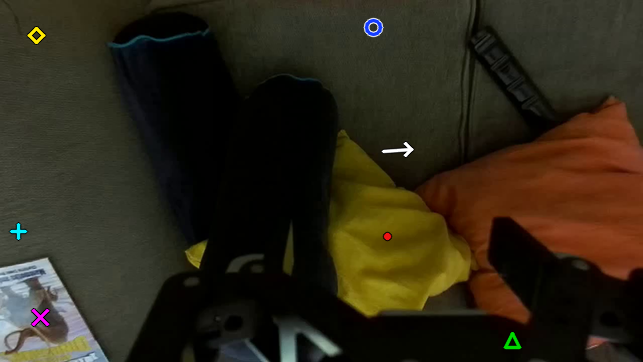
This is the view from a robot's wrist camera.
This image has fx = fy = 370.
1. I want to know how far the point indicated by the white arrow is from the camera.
~72.8cm.
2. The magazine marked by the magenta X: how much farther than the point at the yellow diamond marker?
~11.9cm.
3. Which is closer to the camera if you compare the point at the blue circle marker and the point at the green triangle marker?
The point at the green triangle marker.
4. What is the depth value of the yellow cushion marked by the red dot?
~58.0cm.
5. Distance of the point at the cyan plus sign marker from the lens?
~59.3cm.
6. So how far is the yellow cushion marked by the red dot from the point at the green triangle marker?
~50.0cm.
